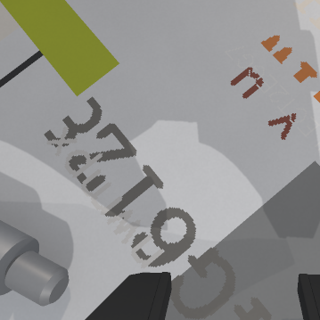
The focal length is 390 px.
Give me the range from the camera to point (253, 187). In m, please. 0.112
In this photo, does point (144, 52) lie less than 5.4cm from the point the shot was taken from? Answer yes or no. No
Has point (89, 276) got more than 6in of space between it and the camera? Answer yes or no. No
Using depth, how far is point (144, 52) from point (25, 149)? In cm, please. 4.8
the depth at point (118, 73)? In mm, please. 132
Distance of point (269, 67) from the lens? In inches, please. 4.8
